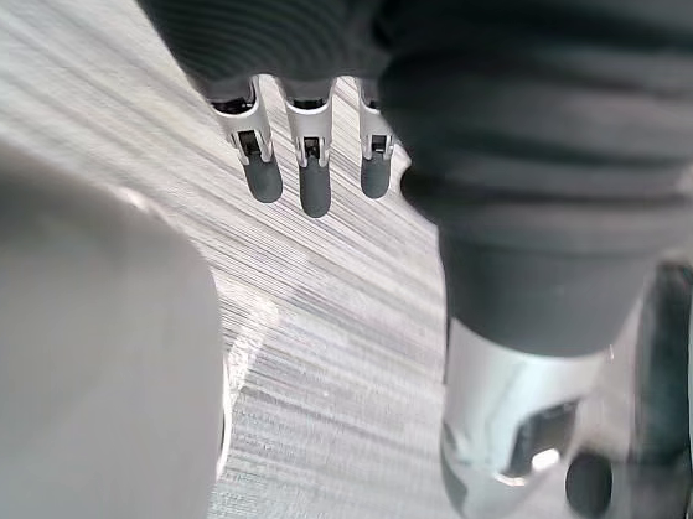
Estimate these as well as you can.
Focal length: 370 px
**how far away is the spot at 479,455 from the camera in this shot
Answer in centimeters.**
8 cm or so.

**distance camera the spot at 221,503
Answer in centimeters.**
Somewhere near 49 cm.

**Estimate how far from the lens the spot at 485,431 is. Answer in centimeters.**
It's about 7 cm away.

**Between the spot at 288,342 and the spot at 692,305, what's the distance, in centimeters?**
Approximately 105 cm.

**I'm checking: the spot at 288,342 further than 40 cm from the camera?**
yes

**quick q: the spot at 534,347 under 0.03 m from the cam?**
no

